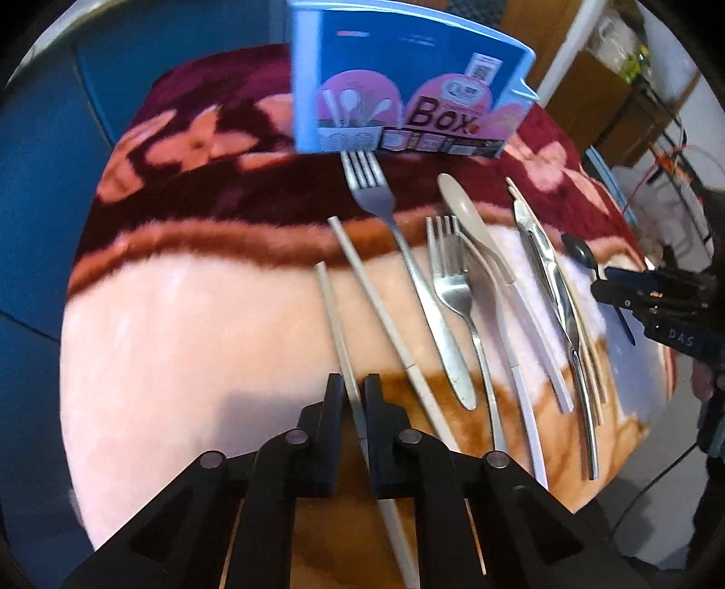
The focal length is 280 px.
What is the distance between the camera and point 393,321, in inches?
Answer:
~5.4 inches
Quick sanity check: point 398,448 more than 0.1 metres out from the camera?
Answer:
Nope
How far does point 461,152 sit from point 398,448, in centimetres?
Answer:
~21.7 centimetres
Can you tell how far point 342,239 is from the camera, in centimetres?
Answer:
~14.5 centimetres
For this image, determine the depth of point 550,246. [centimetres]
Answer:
~16.5 centimetres
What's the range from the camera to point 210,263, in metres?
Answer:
~0.134 metres
